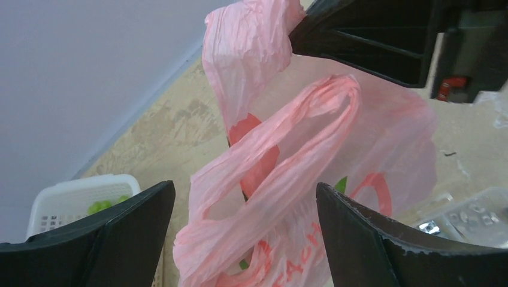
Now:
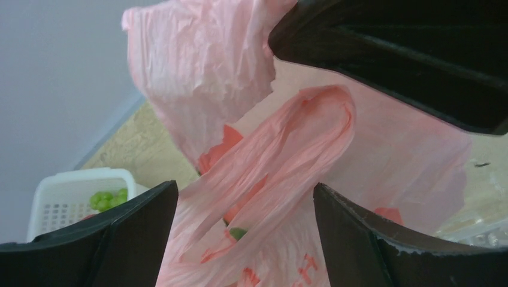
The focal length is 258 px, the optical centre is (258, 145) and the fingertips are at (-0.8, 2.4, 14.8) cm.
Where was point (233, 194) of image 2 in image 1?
[252, 162]
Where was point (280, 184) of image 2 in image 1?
[292, 167]
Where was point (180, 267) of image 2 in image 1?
[201, 223]
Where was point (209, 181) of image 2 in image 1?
[233, 155]
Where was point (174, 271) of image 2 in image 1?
[196, 227]
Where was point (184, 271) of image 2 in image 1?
[205, 225]
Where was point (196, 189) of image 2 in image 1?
[224, 159]
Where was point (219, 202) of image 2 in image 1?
[240, 169]
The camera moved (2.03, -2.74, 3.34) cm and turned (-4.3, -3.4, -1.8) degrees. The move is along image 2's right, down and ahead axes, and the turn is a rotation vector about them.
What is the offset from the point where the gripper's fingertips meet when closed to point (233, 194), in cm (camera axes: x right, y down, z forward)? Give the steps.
Match in image 1: (252, 162)
Lens distortion: small
With the camera's turn undone = (252, 162) rotated by (4.3, 3.4, 1.8) degrees = (267, 143)
Disparity in y = 143 - 194 = -51 px
Pixels from centre = 143 - 145 = -2 px
Depth = (focal length · move down - pixels from centre · move ahead) / disparity = (258 · (-2.74) - (-2) · 3.34) / (-51) = (-706.92 - (-6.68)) / (-51) = -700.24 / (-51) = 13.7 cm
Right of the camera = (x - centre x) · depth / focal length = (233 - 258) · 13.7 / 258 = -1.3 cm
Down from the camera = (y - centre y) · depth / focal length = (194 - 145) · 13.7 / 258 = 2.6 cm
From the fingertips = (right, down, depth) - fingertips = (-1.3, 2.6, 13.7) - (-0.8, 2.4, 14.8) = (-0.5, 0.2, -1.1) cm
Between the fingers? yes
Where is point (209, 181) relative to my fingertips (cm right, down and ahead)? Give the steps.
Match in image 1: (233, 155)
Lens distortion: small
With the camera's turn undone = (233, 155) rotated by (4.3, 3.4, 1.8) degrees = (248, 135)
Disparity in y = 135 - 181 = -46 px
Pixels from centre = 135 - 145 = -10 px
Depth = (focal length · move down - pixels from centre · move ahead) / disparity = (258 · (-2.74) - (-10) · 3.34) / (-46) = (-706.92 - (-33.4)) / (-46) = -673.52 / (-46) = 14.6 cm
Right of the camera = (x - centre x) · depth / focal length = (209 - 258) · 14.6 / 258 = -2.8 cm
Down from the camera = (y - centre y) · depth / focal length = (181 - 145) · 14.6 / 258 = 2.0 cm
From the fingertips = (right, down, depth) - fingertips = (-2.8, 2.0, 14.6) - (-0.8, 2.4, 14.8) = (-2.0, -0.4, -0.2) cm
Between the fingers? yes
